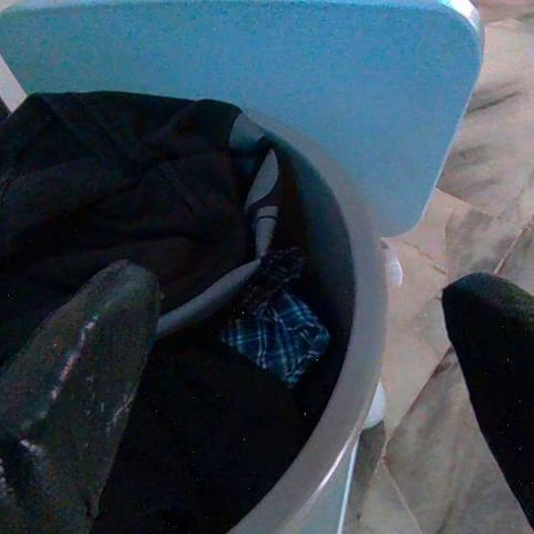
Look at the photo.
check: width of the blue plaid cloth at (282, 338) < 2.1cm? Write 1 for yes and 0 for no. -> 0
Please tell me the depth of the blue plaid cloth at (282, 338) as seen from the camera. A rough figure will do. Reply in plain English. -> The blue plaid cloth at (282, 338) appears at a camera distance of 26cm.
